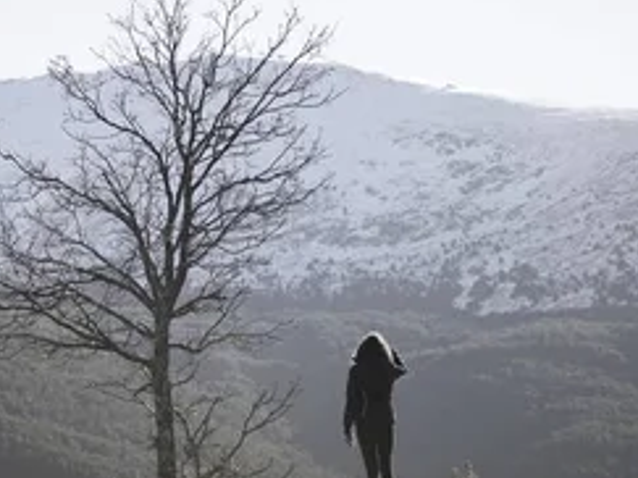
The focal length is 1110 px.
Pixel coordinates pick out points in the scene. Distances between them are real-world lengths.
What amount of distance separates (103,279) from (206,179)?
7.94ft

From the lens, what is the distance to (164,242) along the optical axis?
674 inches

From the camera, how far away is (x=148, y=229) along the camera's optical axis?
17369 mm

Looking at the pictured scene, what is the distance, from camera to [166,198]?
56.9ft

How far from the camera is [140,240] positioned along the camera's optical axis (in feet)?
55.8

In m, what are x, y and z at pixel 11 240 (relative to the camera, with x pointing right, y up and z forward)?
(-5.18, -0.03, 18.17)

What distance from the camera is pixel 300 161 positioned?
1861 cm

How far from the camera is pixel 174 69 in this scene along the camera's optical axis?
17.6 meters

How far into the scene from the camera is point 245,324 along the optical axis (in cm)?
2079

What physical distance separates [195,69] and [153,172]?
1810 mm

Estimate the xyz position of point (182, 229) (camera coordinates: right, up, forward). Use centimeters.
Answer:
(-214, 14, 1712)

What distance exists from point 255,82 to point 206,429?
276 inches

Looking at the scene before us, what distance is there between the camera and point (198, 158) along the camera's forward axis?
17.2 m

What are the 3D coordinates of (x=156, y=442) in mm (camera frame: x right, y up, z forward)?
(-2311, -2878, 15513)

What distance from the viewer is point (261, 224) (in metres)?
18.5
